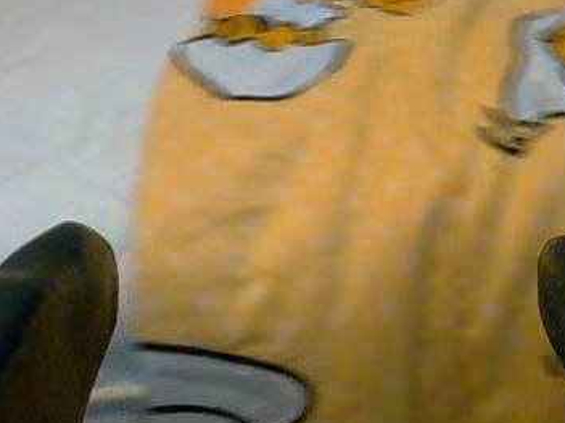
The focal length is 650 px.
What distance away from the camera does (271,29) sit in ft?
1.798

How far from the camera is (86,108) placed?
0.511 m

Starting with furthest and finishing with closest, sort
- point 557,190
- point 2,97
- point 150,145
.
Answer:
point 2,97
point 150,145
point 557,190

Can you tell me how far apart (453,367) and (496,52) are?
7.98 inches

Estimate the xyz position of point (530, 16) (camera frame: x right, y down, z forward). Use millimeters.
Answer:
(188, -148, 489)

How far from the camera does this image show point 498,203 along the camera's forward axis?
13.86 inches

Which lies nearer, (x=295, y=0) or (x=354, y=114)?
(x=354, y=114)

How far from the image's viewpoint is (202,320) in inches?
13.79

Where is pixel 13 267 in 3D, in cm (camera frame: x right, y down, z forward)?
(-3.3, 0.7, 8.0)

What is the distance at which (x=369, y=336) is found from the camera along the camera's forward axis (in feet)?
1.145

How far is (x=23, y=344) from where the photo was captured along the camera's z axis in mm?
68

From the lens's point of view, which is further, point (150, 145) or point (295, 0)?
point (295, 0)

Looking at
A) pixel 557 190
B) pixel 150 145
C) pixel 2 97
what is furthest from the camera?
pixel 2 97

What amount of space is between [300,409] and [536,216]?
0.164 metres

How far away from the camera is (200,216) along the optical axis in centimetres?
37.7

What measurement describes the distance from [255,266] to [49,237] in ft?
0.869

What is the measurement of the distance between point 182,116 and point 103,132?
0.071 m

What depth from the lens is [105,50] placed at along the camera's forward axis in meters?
0.604

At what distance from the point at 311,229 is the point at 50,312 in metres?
0.287

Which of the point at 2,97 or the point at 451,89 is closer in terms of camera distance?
the point at 451,89

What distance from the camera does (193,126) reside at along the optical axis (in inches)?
17.03

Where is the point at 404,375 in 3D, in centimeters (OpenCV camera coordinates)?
(6.6, 8.9, 35.3)

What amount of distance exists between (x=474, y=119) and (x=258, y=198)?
134mm
